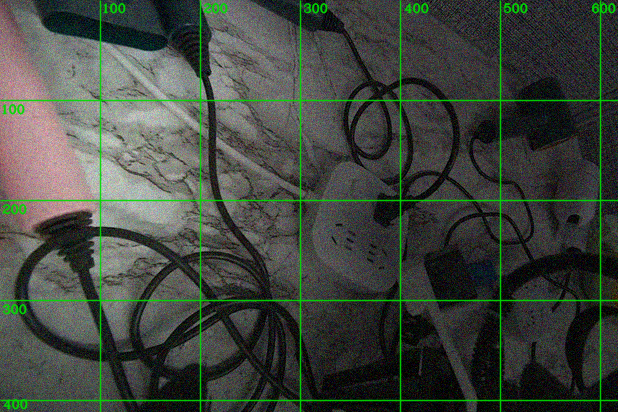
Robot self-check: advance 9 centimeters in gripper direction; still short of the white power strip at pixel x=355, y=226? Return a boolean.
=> true
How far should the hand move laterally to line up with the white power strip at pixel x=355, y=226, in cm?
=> Should be 0.1 centimeters to the left.
